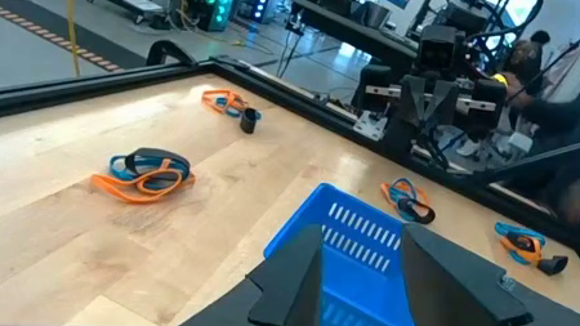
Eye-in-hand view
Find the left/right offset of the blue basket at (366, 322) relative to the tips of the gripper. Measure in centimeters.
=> Just about 1.8 centimeters right.
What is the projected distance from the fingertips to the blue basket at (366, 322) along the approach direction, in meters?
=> 0.126 meters or so.
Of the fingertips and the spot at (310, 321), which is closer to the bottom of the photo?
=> The spot at (310, 321) is closer to the bottom edge than the fingertips.
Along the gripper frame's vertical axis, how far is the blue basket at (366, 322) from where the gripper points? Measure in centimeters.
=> Move 12.6 centimeters down.
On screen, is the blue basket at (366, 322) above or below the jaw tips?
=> The blue basket at (366, 322) appears below the jaw tips in the photo.
